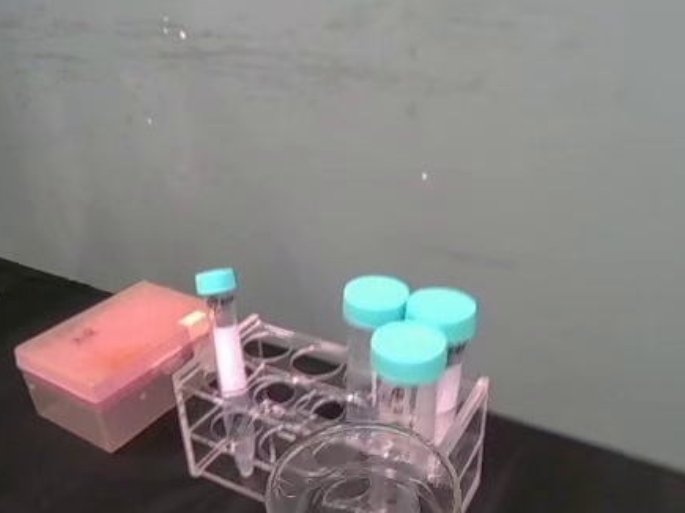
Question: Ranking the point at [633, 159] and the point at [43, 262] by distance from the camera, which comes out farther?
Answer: the point at [43, 262]

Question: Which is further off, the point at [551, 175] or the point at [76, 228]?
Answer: the point at [76, 228]

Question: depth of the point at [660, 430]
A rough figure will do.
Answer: 0.65 m

